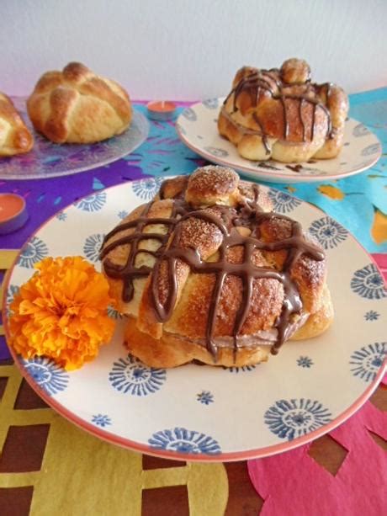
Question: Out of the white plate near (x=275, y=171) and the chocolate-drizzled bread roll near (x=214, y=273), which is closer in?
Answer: The chocolate-drizzled bread roll

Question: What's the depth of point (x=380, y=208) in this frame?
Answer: About 55.4 centimetres

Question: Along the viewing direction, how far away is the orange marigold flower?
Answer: About 36.3 centimetres

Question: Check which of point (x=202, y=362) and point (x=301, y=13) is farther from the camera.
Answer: Point (x=301, y=13)

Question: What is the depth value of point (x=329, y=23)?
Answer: About 74.5 centimetres

